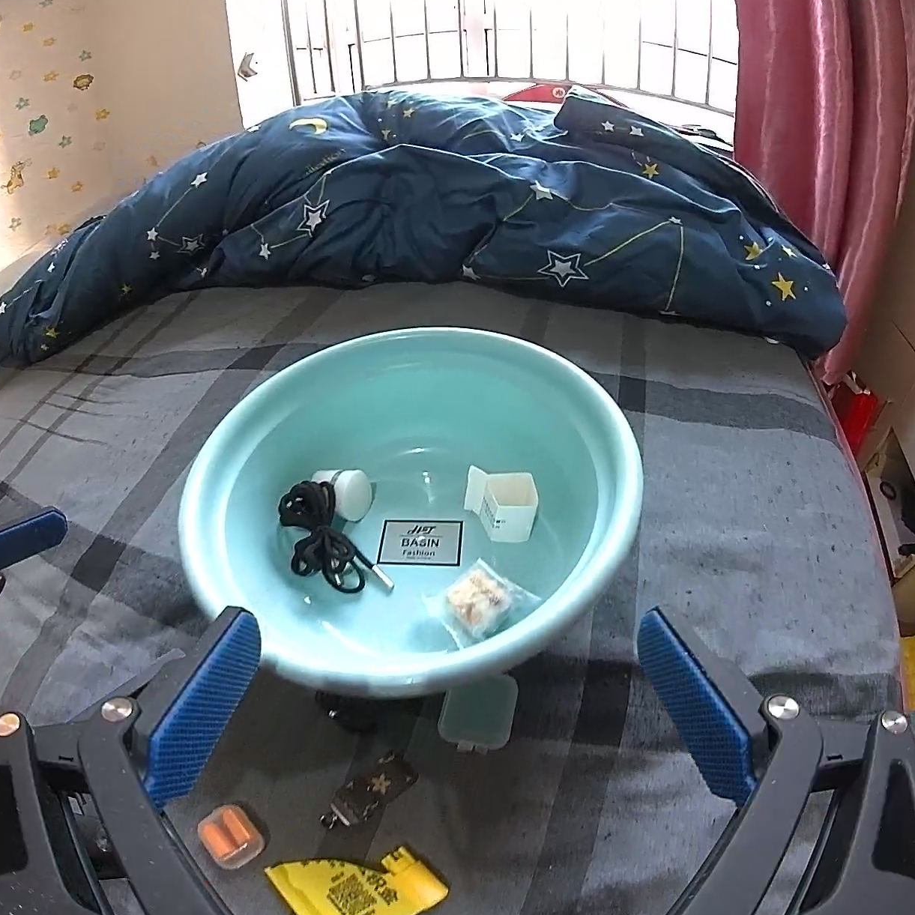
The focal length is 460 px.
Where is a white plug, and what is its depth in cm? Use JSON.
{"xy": [348, 490], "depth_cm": 32.7}
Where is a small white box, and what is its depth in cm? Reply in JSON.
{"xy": [509, 509], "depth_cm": 29.7}
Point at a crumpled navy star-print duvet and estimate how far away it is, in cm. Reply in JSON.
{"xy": [461, 205], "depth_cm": 49.3}
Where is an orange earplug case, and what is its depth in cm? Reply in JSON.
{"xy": [232, 835], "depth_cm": 17.6}
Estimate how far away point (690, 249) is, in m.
0.423
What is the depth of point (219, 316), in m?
0.610
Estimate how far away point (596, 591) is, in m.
0.187
